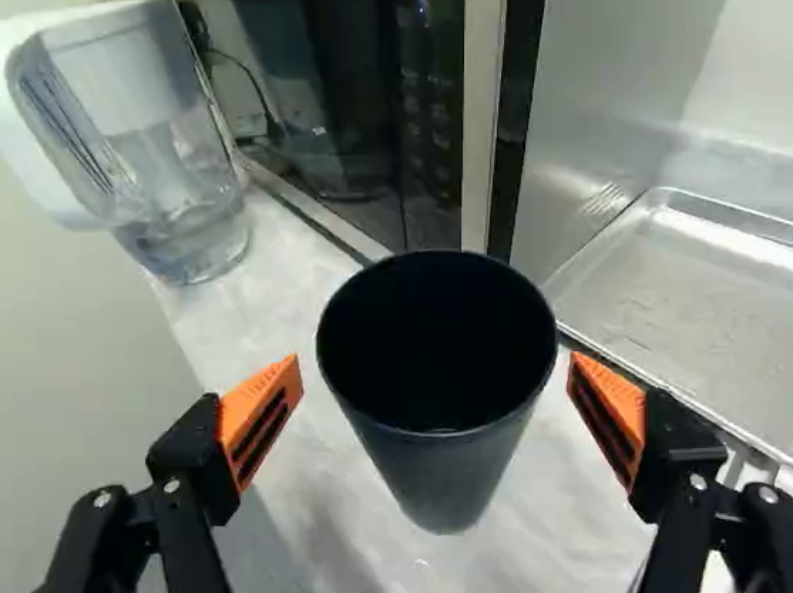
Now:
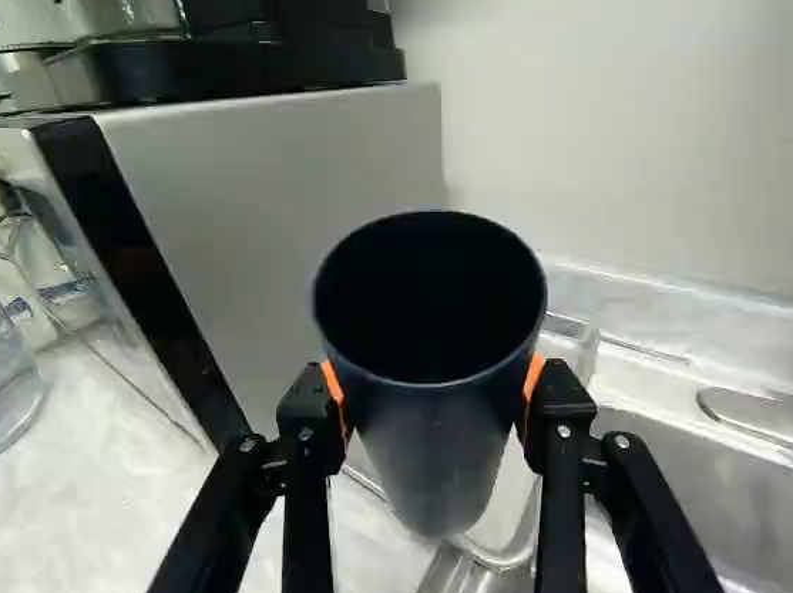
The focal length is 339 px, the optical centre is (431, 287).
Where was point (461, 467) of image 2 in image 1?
moved
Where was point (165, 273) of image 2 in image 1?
[536, 42]
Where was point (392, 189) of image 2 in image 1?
[690, 18]
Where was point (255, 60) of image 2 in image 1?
out of view
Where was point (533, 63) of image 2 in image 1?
out of view
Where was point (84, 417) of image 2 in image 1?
[291, 255]
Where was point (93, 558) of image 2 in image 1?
hidden
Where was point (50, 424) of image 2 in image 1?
[260, 256]
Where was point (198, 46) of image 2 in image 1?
out of view
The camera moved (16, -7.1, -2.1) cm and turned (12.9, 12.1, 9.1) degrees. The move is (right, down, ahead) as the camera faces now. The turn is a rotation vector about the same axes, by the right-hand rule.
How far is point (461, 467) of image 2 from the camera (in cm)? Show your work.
Same point in image 1: it moved, so can't triangulate
Estimated depth ~ 12.4 cm
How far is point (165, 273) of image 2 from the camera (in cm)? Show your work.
Same point in image 1: (536, 42)
Lens distortion: small
Corrected for the turn = (536, 42) rotated by (-12.9, -12.1, -9.1) degrees = (425, 142)
Disparity in x = 425 - 165 = 260 px
Pixels from centre = 425 - 431 = -6 px
Depth = (focal length * move right - pixels from centre * move ahead) / disparity = (339 * 16 - (-6) * (-2.1)) / 260 = (5424 - 12.6) / 260 = 5411.4 / 260 = 20.8 cm
